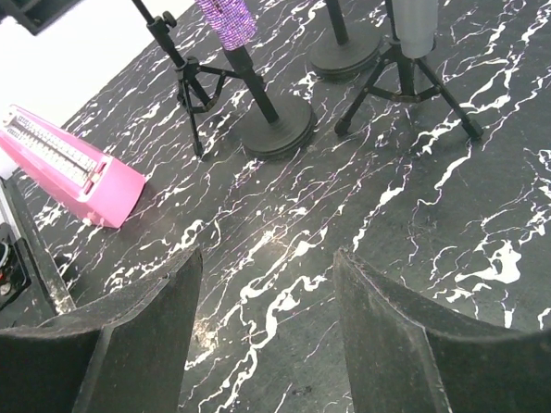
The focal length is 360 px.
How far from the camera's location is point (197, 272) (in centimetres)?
14.2

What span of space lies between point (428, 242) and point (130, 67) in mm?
760

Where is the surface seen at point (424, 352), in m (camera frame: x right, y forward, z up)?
(0.026, 0.063, -0.025)

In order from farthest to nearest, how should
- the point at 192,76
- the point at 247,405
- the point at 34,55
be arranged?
the point at 34,55
the point at 192,76
the point at 247,405

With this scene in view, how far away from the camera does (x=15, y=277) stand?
1.862ft

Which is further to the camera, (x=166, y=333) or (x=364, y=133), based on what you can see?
(x=364, y=133)

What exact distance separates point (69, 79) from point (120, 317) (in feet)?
2.974

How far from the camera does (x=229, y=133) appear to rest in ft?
1.812

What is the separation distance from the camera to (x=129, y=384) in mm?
74

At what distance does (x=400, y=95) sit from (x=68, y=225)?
541mm

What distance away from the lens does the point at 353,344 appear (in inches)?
4.50

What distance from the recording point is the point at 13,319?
0.526m

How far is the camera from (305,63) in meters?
0.572

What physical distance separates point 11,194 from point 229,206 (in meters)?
0.546

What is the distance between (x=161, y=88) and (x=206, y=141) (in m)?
0.229

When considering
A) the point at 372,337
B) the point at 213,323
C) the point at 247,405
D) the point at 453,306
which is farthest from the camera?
the point at 213,323

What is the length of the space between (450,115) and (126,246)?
0.452 m

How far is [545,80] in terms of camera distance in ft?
1.283

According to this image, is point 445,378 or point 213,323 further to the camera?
point 213,323

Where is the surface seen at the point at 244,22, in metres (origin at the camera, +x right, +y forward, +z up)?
(-0.028, 0.328, 0.167)

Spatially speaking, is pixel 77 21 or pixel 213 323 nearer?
pixel 213 323

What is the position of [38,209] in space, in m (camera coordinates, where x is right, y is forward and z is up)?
(-0.437, 0.656, -0.006)

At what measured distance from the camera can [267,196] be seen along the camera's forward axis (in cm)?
45.8
